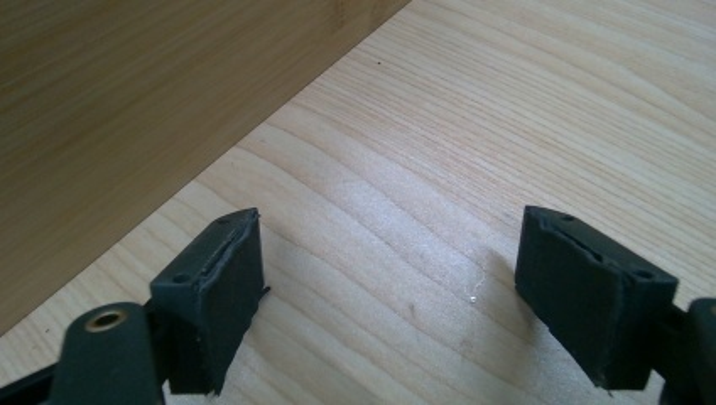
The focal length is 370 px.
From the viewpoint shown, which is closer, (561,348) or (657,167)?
(561,348)

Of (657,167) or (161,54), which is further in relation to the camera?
(657,167)

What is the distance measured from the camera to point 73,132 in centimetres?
8.3

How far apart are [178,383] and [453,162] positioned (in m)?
0.099

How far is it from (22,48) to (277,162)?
68 millimetres

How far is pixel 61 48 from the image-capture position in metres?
0.073

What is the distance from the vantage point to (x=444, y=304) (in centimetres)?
10.0

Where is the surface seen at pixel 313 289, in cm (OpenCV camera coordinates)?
(-1.2, 2.4, 10.2)

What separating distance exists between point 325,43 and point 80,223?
99 mm

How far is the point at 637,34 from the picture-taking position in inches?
6.20

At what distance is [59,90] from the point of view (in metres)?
0.076

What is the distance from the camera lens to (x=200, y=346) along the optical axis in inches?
2.47

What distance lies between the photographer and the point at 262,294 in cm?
10.1

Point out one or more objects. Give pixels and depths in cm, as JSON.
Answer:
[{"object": "box wall", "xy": [134, 108], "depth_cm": 9.2}]

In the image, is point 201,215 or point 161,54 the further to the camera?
point 201,215

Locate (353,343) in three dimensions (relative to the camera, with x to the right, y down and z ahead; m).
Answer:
(-0.001, 0.036, 0.095)

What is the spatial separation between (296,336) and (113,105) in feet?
0.239

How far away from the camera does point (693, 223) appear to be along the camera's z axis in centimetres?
11.2
